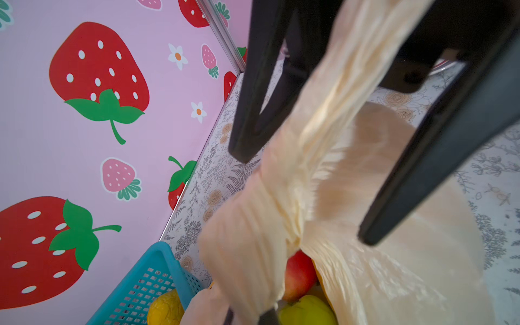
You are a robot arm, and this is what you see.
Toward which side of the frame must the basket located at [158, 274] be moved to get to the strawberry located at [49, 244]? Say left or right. Left
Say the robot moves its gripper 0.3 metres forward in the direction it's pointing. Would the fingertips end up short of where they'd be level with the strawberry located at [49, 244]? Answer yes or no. No
